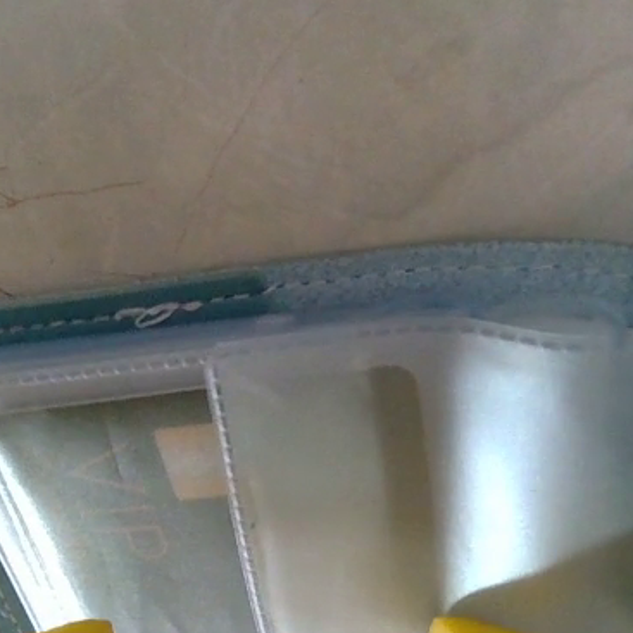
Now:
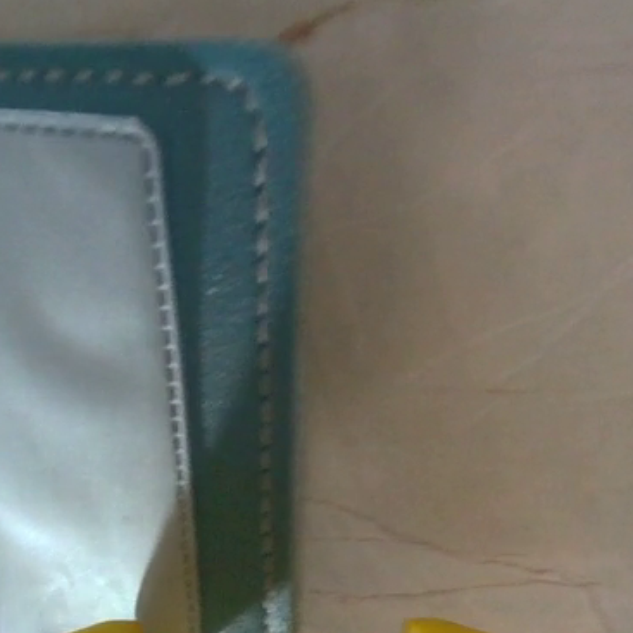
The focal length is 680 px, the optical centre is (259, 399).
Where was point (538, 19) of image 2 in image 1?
out of view
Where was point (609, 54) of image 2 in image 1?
out of view
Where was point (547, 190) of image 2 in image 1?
out of view
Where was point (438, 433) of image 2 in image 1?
out of view
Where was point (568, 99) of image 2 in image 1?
out of view
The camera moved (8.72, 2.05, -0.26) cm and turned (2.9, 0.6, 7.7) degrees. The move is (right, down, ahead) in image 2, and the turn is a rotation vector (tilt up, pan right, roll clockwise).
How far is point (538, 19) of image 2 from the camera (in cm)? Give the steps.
In image 1: out of view, so can't triangulate
Estimated depth ≈ 6.9 cm
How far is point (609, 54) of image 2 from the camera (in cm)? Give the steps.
In image 1: out of view, so can't triangulate
Estimated depth ≈ 7.0 cm
